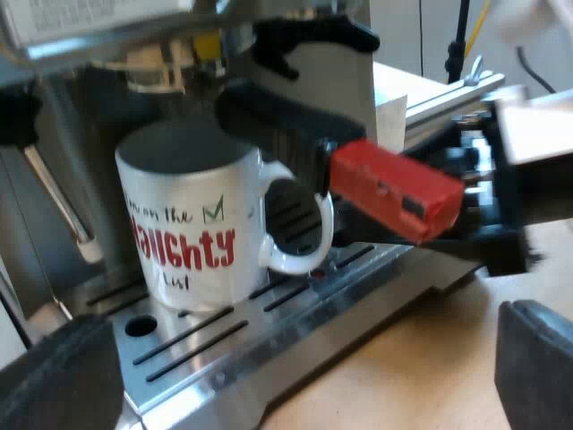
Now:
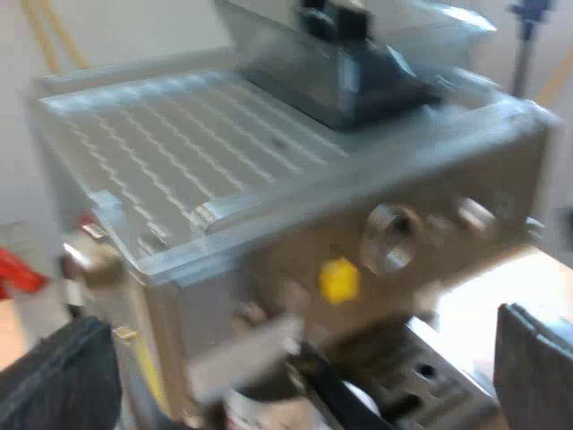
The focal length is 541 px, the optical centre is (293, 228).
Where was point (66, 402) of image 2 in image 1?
on the gripper
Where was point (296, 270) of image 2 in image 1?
out of view
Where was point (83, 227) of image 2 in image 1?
out of view
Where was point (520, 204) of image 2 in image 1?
out of view
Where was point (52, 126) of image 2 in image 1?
out of view
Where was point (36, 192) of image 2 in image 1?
out of view
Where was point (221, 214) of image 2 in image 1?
out of view
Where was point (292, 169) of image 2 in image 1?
out of view
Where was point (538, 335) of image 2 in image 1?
on the gripper
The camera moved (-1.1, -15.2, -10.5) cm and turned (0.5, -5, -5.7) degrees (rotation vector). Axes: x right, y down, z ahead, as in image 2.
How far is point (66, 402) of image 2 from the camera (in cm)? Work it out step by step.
Match in image 1: it moves with the camera, so can't triangulate
Estimated depth ≈ 9.8 cm
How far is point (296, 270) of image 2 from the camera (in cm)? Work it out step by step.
Match in image 1: out of view, so can't triangulate
Estimated depth ≈ 28.9 cm
